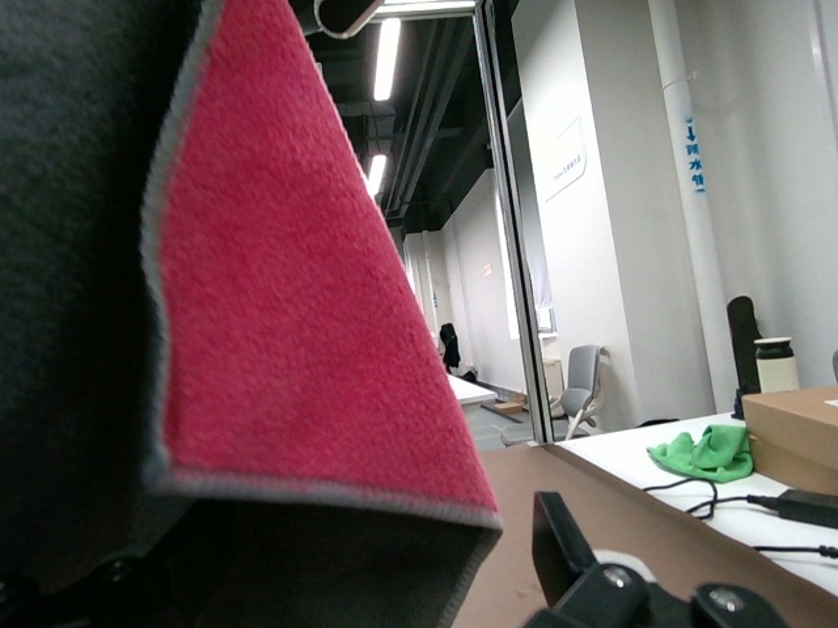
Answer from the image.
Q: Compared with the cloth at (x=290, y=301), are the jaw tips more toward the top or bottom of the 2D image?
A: bottom
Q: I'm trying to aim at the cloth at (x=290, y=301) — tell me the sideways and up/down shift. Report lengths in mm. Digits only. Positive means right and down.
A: -23, -67
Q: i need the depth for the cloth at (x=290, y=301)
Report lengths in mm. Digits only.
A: 130
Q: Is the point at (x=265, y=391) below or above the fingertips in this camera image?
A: above
